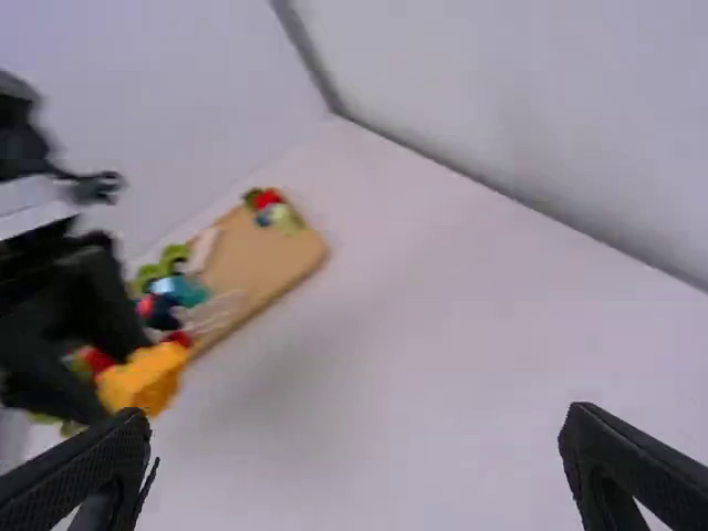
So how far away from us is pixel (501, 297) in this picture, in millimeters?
367 millimeters

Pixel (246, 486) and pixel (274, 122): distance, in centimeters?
64.1 centimeters

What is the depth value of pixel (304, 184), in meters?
0.684 meters

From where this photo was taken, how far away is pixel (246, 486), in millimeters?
352 millimeters

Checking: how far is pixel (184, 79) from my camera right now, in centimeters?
70.8 centimeters

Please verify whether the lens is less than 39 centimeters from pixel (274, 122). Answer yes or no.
no

